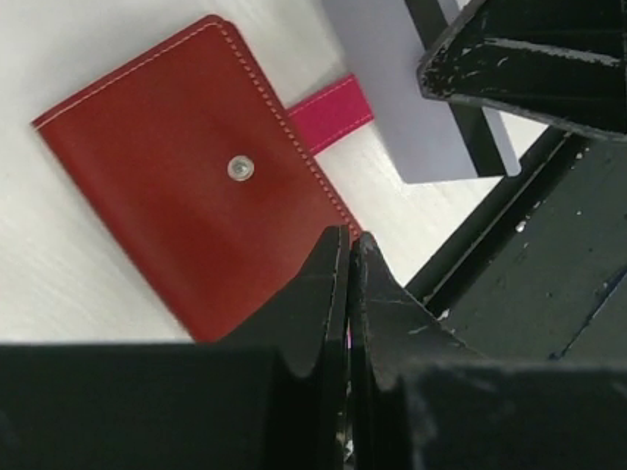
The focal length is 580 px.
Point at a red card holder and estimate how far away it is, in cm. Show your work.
Position in the image: (149, 141)
Edges: (116, 237), (285, 115)
Span in the image = √((285 - 116)² + (237 - 115)²) = 208 px
True span ≈ 7.3 cm
Depth = focal length · true span / span in the image = 580 · 7.3 / 208 = 20.4 cm
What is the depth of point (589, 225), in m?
0.277
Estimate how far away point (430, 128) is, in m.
0.221
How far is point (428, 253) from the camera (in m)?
0.252
